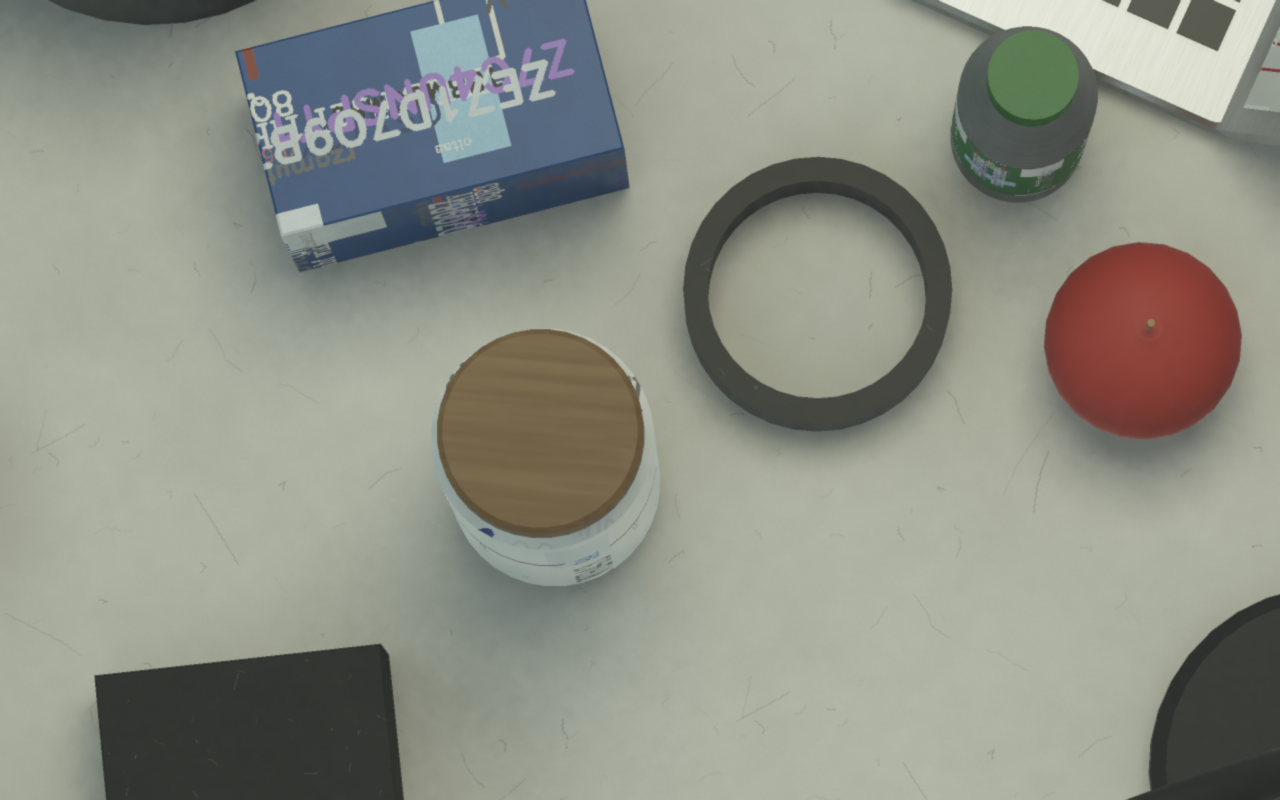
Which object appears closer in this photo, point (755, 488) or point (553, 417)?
point (553, 417)

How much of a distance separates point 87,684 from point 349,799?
11.3cm

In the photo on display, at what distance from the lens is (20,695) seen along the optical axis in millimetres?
1906

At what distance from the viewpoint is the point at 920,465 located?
191.0 cm

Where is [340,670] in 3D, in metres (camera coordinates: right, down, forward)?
(-0.102, 0.092, 1.861)

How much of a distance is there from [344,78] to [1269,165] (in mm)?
329

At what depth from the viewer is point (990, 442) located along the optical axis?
1.911 meters

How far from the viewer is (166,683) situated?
6.108 feet

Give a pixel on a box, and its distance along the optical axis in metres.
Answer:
(430, 123), 1.852 metres

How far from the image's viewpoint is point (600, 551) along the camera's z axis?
1.834 metres

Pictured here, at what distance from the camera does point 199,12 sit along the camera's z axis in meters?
1.925

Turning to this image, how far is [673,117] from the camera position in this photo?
6.329 feet

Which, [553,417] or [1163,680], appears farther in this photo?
[1163,680]

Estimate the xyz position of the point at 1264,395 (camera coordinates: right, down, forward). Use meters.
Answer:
(0.218, -0.002, 1.911)

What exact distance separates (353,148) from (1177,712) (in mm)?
341

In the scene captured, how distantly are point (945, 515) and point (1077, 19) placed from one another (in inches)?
7.08

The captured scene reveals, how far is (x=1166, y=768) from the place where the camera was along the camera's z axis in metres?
1.876
